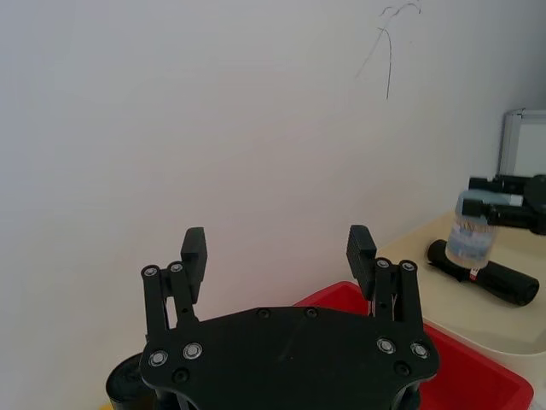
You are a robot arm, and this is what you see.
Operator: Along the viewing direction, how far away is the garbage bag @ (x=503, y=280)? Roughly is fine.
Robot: 521 mm.
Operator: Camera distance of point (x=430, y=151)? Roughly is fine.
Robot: 650 mm.
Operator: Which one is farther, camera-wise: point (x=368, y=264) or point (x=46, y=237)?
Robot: Point (x=46, y=237).
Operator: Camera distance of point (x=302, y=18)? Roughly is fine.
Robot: 413 mm.
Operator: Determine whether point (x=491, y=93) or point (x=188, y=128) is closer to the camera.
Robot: Point (x=188, y=128).
